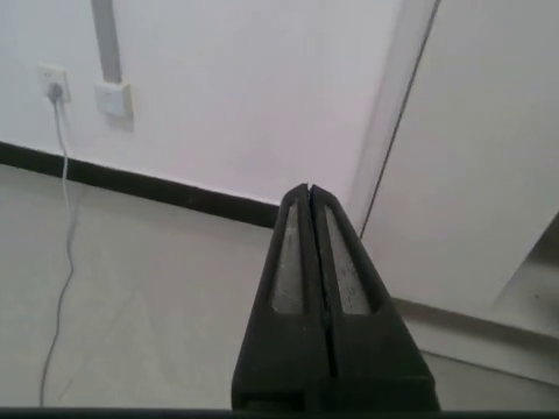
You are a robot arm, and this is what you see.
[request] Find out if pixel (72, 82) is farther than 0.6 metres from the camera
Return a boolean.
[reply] true
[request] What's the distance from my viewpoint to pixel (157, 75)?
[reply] 0.731 metres
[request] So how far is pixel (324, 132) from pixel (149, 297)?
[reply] 0.456 metres
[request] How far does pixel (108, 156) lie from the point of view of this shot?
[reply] 0.864 metres
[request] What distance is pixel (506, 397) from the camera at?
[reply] 0.650 metres
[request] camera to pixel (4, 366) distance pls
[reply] 0.592 metres
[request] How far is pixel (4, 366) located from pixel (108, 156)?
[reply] 0.463 metres
